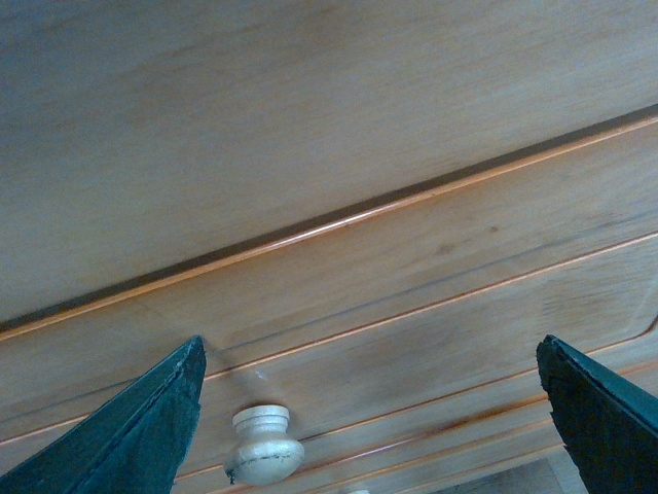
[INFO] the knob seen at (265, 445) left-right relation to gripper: Left.
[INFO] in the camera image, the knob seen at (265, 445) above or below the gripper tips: Below.
